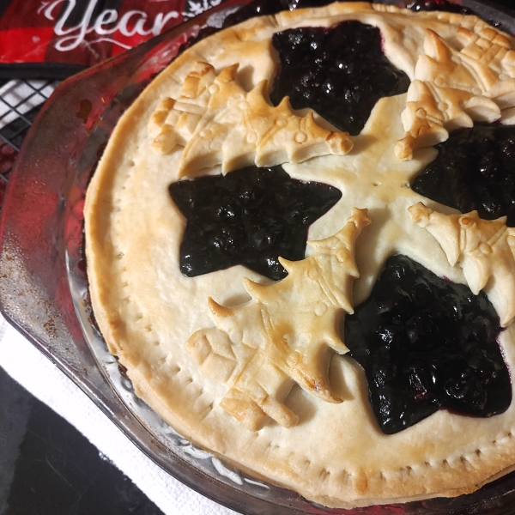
**What depth does the camera see the christmas tree pastry cutout at pixel (282, 332) at?**
0.303 metres

**Give me the range from the camera to the star-shaped cutout at pixel (248, 220).**
0.330 metres

**How far from the camera would you say pixel (243, 196) is?**
0.332 metres

**How far is the star-shaped cutout at pixel (248, 220) from the christmas tree pastry cutout at pixel (282, 332)?**
0.056 metres

